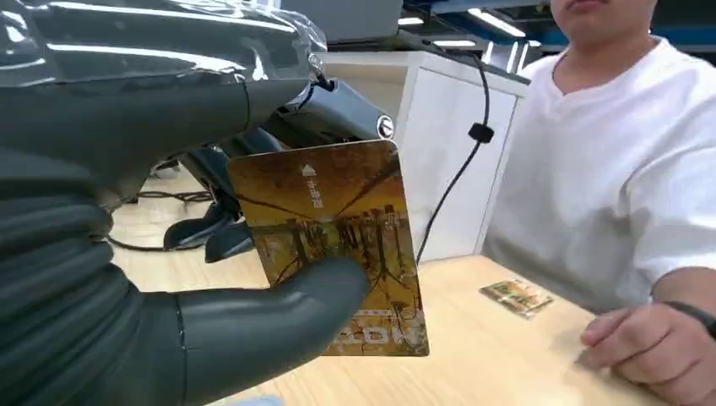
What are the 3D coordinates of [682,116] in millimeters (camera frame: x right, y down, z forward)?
(433, -118, 483)

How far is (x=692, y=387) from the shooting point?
303 mm

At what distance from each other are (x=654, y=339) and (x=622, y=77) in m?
0.407

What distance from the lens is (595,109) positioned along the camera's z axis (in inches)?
21.92

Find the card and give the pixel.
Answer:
(333, 241)

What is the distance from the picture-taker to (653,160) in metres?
0.496

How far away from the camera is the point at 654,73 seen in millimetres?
520

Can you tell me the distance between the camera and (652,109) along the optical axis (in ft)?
1.676

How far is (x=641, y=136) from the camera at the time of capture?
514 mm

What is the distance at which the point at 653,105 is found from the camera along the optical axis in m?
0.511

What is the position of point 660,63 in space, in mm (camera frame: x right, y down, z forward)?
(436, -202, 521)

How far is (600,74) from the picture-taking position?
566mm

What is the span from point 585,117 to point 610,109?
0.034 meters

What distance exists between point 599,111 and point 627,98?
38mm
